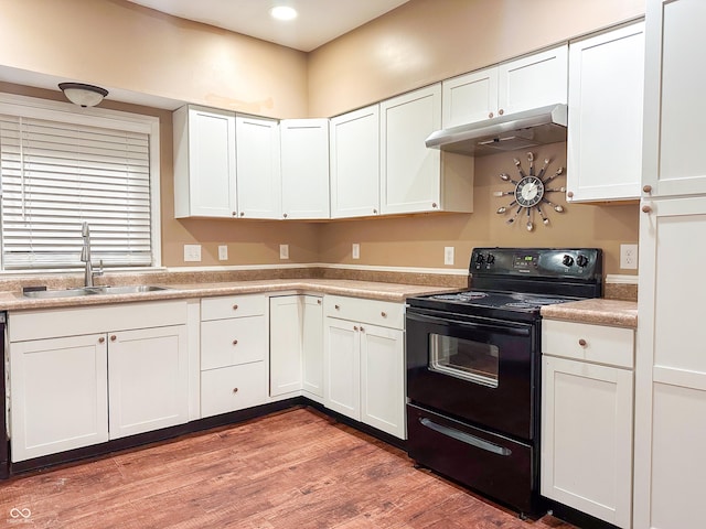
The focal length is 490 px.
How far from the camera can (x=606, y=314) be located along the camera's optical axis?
1.86 m

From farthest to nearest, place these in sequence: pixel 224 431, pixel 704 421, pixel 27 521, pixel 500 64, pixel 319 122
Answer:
1. pixel 319 122
2. pixel 224 431
3. pixel 500 64
4. pixel 27 521
5. pixel 704 421

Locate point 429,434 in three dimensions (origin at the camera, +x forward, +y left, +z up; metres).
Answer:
(2.46, -0.38, -0.85)

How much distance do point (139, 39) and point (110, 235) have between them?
125cm

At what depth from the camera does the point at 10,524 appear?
79.9 inches

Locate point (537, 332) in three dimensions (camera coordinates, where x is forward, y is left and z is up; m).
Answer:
(2.03, -0.76, -0.28)

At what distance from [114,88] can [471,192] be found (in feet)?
7.34

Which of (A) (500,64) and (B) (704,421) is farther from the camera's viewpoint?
(A) (500,64)

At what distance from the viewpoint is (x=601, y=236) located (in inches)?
93.4

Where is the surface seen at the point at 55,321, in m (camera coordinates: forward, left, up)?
(2.49, 1.50, -0.29)

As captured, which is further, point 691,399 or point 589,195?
point 589,195

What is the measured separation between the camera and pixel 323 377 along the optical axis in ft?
10.7

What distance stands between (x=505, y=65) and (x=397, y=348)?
62.4 inches

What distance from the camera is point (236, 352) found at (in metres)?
3.16

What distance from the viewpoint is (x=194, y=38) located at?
3.27 m

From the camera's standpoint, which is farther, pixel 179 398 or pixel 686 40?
pixel 179 398

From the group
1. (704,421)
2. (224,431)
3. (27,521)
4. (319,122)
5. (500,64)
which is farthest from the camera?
(319,122)

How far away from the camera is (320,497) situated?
2.25 metres

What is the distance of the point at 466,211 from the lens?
2.93m

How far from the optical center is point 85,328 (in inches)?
101

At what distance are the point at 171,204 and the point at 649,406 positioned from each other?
3.04 m

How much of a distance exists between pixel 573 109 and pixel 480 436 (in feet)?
5.03

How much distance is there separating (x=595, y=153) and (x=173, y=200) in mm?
2675
